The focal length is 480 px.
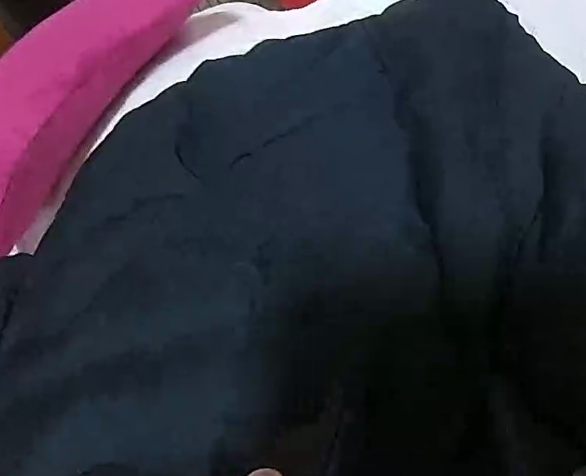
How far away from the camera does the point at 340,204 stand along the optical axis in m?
0.174

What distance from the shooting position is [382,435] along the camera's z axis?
0.393 ft

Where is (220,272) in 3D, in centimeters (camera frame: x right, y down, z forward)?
(-2.8, 1.3, 18.2)

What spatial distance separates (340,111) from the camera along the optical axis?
0.209 metres

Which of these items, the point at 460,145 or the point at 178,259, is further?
the point at 178,259

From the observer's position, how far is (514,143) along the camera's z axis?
0.145 meters

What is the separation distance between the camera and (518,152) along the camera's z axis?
14.3 cm

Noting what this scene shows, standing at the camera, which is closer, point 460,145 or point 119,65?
point 460,145

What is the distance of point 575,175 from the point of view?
12.5 cm

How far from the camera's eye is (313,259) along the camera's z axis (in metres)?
0.166

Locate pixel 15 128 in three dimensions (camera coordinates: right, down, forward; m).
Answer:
(-0.287, -0.108, 0.419)

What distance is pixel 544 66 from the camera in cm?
15.8

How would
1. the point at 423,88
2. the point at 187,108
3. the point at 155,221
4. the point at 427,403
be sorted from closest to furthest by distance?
the point at 427,403, the point at 423,88, the point at 155,221, the point at 187,108

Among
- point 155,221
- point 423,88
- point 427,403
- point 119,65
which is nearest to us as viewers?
point 427,403

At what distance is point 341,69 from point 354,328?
131 mm

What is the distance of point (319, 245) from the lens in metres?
0.168

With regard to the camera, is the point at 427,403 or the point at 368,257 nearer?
the point at 427,403

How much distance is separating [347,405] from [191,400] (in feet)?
0.236

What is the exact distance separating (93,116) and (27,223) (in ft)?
0.456

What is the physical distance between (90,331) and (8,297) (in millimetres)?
188

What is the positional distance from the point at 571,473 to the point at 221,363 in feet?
0.382

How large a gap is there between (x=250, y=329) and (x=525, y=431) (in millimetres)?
99

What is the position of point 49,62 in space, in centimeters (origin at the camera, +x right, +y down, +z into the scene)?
(-25.9, -17.4, 42.5)
